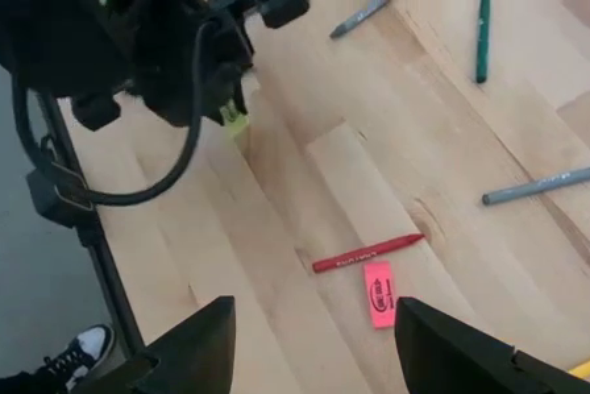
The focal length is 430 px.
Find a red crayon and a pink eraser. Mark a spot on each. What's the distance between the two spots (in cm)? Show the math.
Red crayon: at (398, 243), depth ≈ 32.8 cm
Pink eraser: at (378, 269), depth ≈ 32.5 cm
Difference across the image ≈ 2.6 cm
Depth difference = 32.8 - 32.5 = 0.3 cm
Straight-line distance = √(difference across the image² + depth difference²) = √(2.6² + 0.3²) = 2.6 cm
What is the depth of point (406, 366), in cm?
10.0
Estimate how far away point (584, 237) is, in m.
0.30
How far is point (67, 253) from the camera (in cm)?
139.0
